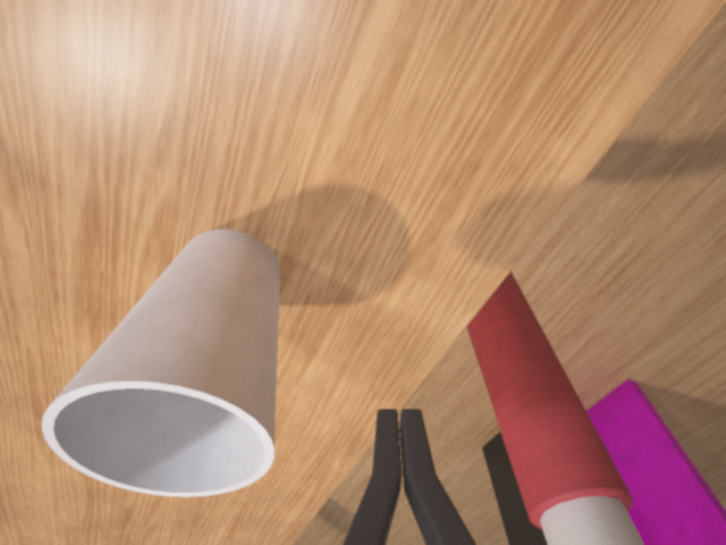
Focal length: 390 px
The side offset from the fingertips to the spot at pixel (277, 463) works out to 82 mm to the left.
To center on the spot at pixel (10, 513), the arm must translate left.
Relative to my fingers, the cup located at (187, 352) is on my left.
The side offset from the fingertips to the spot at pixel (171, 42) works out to 79 mm to the left.
